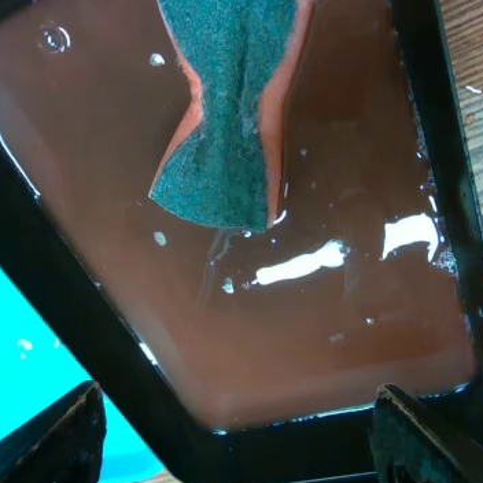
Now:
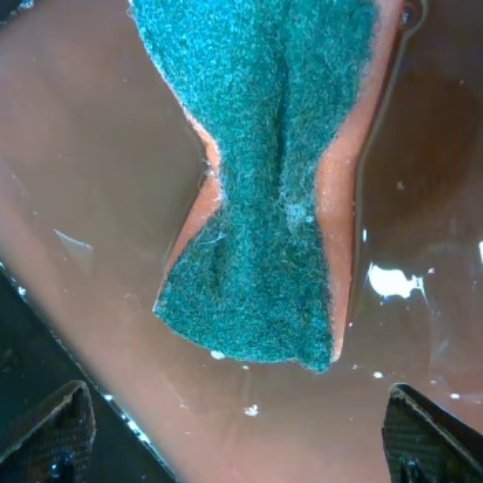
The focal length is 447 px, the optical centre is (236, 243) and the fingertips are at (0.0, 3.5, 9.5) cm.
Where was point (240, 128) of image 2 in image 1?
[220, 66]
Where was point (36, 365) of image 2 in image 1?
[47, 253]
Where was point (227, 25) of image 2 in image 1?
[215, 5]
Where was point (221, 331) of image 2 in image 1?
[198, 204]
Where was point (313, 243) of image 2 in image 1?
[257, 147]
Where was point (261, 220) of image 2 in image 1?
[228, 125]
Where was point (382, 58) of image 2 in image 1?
[300, 34]
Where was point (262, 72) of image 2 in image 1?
[234, 34]
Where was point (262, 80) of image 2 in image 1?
[233, 38]
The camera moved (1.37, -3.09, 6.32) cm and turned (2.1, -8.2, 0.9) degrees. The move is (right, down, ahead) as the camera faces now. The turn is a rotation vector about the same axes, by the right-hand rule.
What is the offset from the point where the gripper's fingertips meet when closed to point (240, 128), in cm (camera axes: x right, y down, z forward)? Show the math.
In image 1: (220, 66)
Lens distortion: small
Without the rotation = (220, 66) rotated by (-2.1, 8.2, -0.9) degrees = (281, 84)
Parallax in y = 84 - 128 = -44 px
Pixels from centre = 84 - 243 = -159 px
Depth = (focal length * move down - pixels from centre * move ahead) / parallax = (447 * (-3.09) - (-159) * 6.32) / (-44) = (-1381.23 - (-1004.88)) / (-44) = -376.35 / (-44) = 8.6 cm
Right of the camera = (x - centre x) * depth / focal length = (240 - 236) * 8.6 / 447 = 0.1 cm
Down from the camera = (y - centre y) * depth / focal length = (128 - 243) * 8.6 / 447 = -2.2 cm
From the fingertips = (right, down, depth) - fingertips = (0.1, -2.2, 8.6) - (0.0, 3.5, 9.5) = (0.1, -5.7, -0.9) cm
Would the fingertips close on that exact spot? no
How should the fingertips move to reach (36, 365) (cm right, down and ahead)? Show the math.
In image 1: (47, 253)
Lens distortion: small
Without the rotation = (47, 253) rotated by (-2.1, 8.2, -0.9) degrees = (119, 271)
Parallax in y = 271 - 365 = -94 px
Pixels from centre = 271 - 243 = 28 px
Depth = (focal length * move down - pixels from centre * move ahead) / parallax = (447 * (-3.09) - 28 * 6.32) / (-94) = (-1381.23 - 176.96) / (-94) = -1558.19 / (-94) = 16.6 cm
Right of the camera = (x - centre x) * depth / focal length = (36 - 236) * 16.6 / 447 = -7.4 cm
Down from the camera = (y - centre y) * depth / focal length = (365 - 243) * 16.6 / 447 = 4.5 cm
From the fingertips = (right, down, depth) - fingertips = (-7.4, 4.5, 16.6) - (0.0, 3.5, 9.5) = (-7.4, 1.0, 7.1) cm
Would the fingertips close on that exact spot? no
